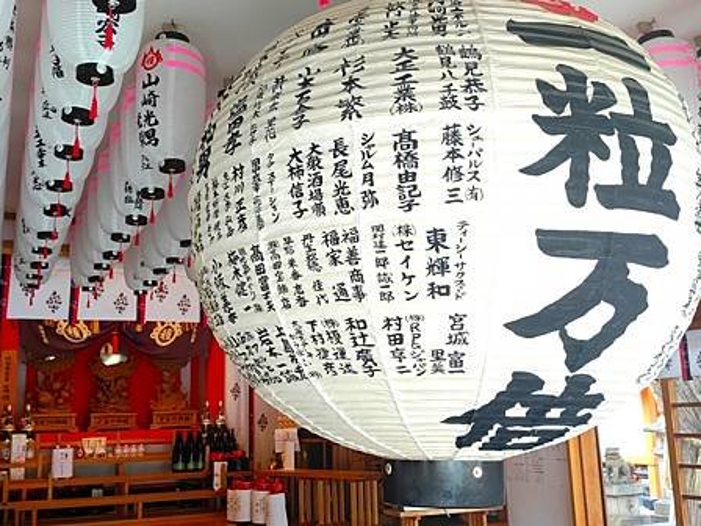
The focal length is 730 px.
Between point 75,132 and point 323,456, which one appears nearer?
point 75,132

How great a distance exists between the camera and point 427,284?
2.47ft

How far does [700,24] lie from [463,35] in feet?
6.19

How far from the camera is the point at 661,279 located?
819mm

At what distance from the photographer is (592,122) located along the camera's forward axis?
800 mm

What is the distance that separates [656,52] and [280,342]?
65.2 inches

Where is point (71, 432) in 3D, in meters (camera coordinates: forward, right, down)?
(6.31, -2.44, 1.49)

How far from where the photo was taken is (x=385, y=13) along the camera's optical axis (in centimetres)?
89

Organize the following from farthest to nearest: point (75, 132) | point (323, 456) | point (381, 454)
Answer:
1. point (323, 456)
2. point (75, 132)
3. point (381, 454)

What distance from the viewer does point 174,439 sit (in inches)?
264

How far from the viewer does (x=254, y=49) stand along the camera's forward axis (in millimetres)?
2463

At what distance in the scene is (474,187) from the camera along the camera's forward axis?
0.75m

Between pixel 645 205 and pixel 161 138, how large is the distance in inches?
59.7

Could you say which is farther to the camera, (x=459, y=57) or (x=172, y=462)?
(x=172, y=462)

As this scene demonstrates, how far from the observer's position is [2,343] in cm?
604

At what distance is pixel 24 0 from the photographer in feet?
7.07

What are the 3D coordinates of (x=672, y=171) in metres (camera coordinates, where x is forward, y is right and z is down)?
(0.84, 0.37, -0.10)

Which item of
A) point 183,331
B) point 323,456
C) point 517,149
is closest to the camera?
point 517,149

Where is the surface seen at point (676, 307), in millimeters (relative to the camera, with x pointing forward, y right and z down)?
(860, 381, 52)

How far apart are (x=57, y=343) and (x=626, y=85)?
6.25 m

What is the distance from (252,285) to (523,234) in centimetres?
32

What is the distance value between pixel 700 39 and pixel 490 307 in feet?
6.90

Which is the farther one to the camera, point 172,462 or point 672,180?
point 172,462
